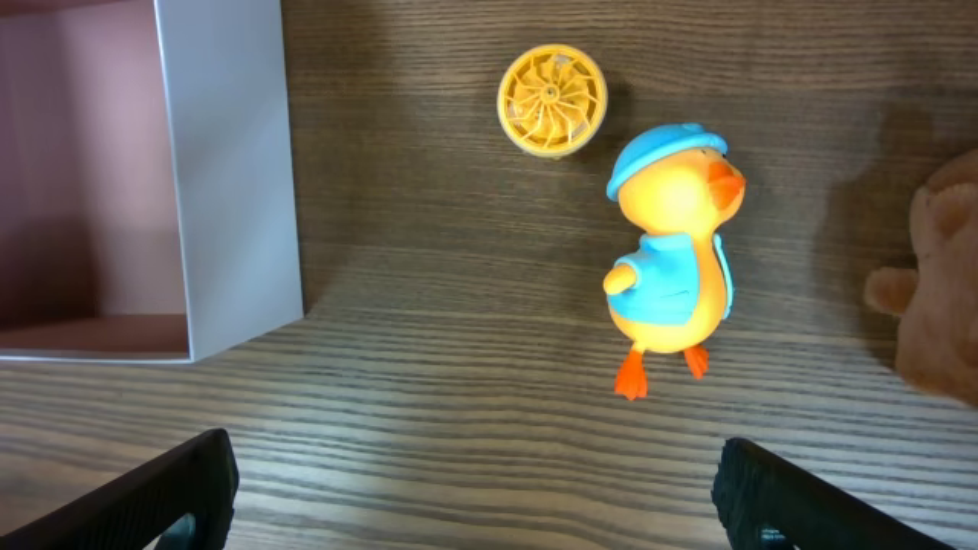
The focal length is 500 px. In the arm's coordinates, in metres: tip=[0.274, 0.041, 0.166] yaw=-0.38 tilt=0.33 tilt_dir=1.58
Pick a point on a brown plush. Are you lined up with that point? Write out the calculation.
Brown plush: at (928, 295)
Spot straight below the gripper: (529, 298)
Gap right in the picture ≈ 0.173 m
Gap up in the picture ≈ 0.012 m
Picture right, in the arm's axes = (cos(yaw), sin(yaw)) = (cos(-0.38), sin(-0.38)) = (0.929, -0.371)
Picture up, in the arm's axes = (-sin(yaw), cos(yaw)) = (0.371, 0.929)
Move = gap right × picture right + gap up × picture up = 0.173 × (0.929, -0.371) + 0.012 × (0.371, 0.929) = (0.165, -0.053) m
Target = tip + move = (0.274, 0.041) + (0.165, -0.053) = (0.439, -0.012) m
Distance to move = √(0.165² + (-0.053)²) = 0.173 m
Lined up (within 0.02 m)? 0.173 ≥ 0.02, so no
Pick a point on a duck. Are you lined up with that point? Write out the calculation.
Duck: at (677, 188)
Spot straight below the gripper: (529, 298)
Gap right in the picture ≈ 0.064 m
Gap up in the picture ≈ 0.057 m
Picture right, in the arm's axes = (cos(yaw), sin(yaw)) = (cos(-0.38), sin(-0.38)) = (0.929, -0.371)
Picture up, in the arm's axes = (-sin(yaw), cos(yaw)) = (0.371, 0.929)
Move = gap right × picture right + gap up × picture up = 0.064 × (0.929, -0.371) + 0.057 × (0.371, 0.929) = (0.081, 0.029) m
Target = tip + move = (0.274, 0.041) + (0.081, 0.029) = (0.355, 0.070) m
Distance to move = √(0.081² + 0.029²) = 0.086 m
Lined up (within 0.02 m)? 0.086 ≥ 0.02, so no
